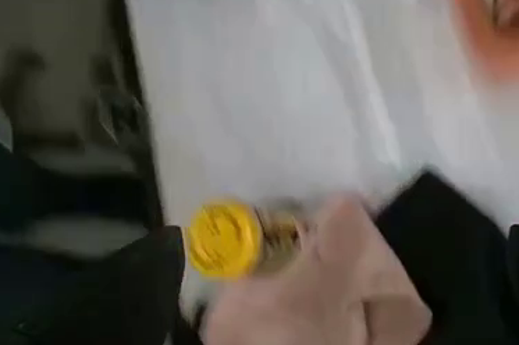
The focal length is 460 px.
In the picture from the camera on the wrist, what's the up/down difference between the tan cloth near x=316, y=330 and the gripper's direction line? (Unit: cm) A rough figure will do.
17 down

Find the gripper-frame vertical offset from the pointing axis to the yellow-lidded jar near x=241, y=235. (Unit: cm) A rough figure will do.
8 down

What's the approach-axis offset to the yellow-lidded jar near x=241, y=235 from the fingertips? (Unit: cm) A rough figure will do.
14

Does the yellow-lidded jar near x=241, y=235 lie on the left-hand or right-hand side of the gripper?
left

